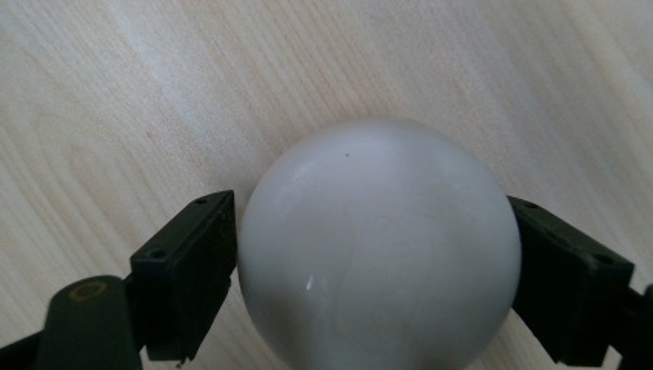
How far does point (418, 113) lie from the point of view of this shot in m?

0.101

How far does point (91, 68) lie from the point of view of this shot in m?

0.100

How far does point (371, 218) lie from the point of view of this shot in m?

0.060

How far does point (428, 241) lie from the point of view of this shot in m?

0.060

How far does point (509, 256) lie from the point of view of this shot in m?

0.065

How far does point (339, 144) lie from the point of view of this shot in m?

0.062

